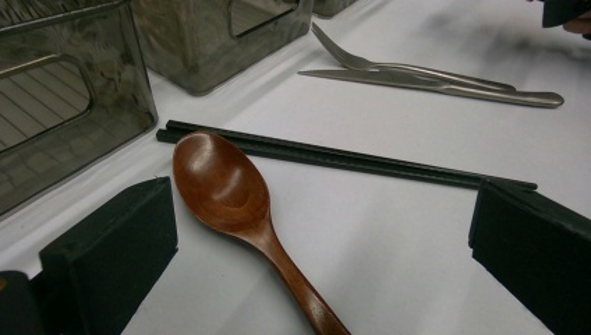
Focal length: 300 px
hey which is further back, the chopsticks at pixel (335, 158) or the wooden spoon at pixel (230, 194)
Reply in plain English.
Of the chopsticks at pixel (335, 158) and the wooden spoon at pixel (230, 194), the more distant from the viewpoint is the chopsticks.
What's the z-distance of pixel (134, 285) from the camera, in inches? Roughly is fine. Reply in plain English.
In camera coordinates, pixel (134, 285) has a depth of 3 in.
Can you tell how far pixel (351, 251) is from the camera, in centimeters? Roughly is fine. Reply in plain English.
From the viewpoint of this photo, pixel (351, 251) is 16 cm away.
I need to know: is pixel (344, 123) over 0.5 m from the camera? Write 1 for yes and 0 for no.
0
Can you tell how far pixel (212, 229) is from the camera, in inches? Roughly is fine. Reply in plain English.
From the lens, pixel (212, 229) is about 6 in away.
